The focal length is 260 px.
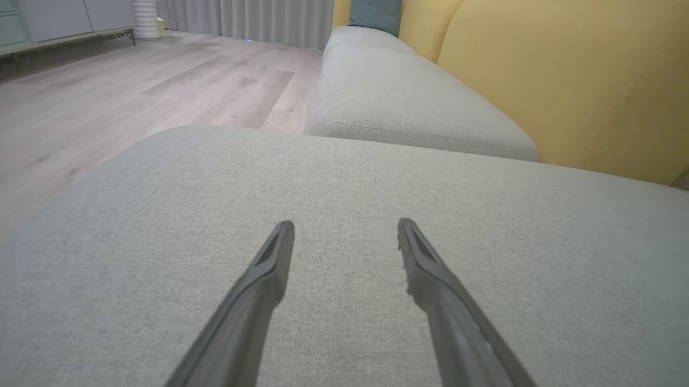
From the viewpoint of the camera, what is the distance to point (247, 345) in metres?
0.062

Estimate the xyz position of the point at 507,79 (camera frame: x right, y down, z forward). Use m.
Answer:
(0.518, -0.400, 0.816)

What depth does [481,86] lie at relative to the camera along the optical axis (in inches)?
37.82

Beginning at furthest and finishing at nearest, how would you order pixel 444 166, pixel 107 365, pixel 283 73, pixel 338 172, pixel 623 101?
1. pixel 283 73
2. pixel 623 101
3. pixel 444 166
4. pixel 338 172
5. pixel 107 365

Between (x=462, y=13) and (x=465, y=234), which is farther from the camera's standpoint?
(x=462, y=13)

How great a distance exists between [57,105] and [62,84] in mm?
350

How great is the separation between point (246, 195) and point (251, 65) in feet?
7.678

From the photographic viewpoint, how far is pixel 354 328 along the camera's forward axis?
0.169 meters

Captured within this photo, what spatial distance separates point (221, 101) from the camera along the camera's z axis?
1450 mm

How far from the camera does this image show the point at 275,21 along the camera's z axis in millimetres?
3072

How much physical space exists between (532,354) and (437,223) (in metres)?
0.122

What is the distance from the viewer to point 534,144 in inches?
26.80

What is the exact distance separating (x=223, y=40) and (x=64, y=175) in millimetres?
2806

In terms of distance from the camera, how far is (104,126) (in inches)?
42.57

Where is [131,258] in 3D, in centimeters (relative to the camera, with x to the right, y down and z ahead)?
(-15.9, 4.0, 19.2)

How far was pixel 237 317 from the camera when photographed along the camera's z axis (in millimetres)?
64

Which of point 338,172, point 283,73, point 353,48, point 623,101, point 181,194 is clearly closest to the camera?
point 181,194

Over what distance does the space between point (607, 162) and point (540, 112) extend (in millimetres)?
202

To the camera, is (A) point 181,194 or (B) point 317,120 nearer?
(A) point 181,194

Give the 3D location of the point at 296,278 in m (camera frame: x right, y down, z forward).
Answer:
(-0.035, 0.053, 0.192)

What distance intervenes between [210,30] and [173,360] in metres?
3.999

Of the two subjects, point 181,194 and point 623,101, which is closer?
point 181,194

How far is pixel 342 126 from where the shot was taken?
0.563 m
